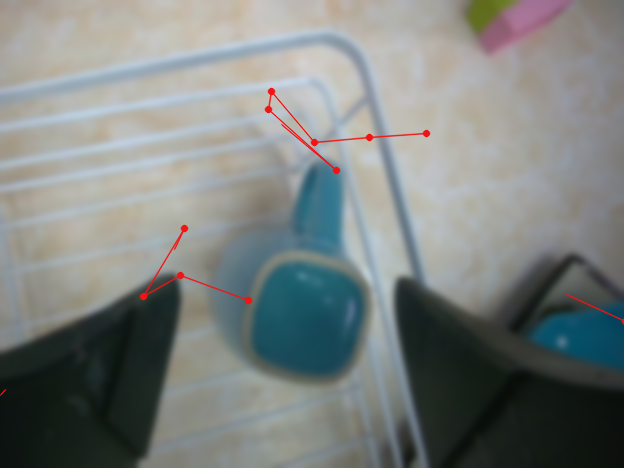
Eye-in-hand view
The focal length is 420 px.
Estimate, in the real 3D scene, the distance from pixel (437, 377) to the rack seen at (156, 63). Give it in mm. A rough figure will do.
173mm
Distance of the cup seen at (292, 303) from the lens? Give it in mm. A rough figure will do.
Maybe 158mm.
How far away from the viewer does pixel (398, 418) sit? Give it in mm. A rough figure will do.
Maybe 296mm.
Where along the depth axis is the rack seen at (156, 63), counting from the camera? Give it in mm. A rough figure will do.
Somewhere near 188mm.
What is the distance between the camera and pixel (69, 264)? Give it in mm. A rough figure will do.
Pixel (69, 264) sits about 268mm away.
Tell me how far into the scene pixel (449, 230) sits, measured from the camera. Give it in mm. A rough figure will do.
The camera is 323mm from pixel (449, 230).
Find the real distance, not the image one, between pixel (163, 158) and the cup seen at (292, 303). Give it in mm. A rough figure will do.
Estimated: 180mm.
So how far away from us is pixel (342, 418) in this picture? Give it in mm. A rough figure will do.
Approximately 289mm.
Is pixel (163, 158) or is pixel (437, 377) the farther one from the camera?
pixel (163, 158)
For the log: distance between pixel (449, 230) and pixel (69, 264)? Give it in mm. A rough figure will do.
About 270mm.
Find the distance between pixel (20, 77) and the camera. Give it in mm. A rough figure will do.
About 277mm.
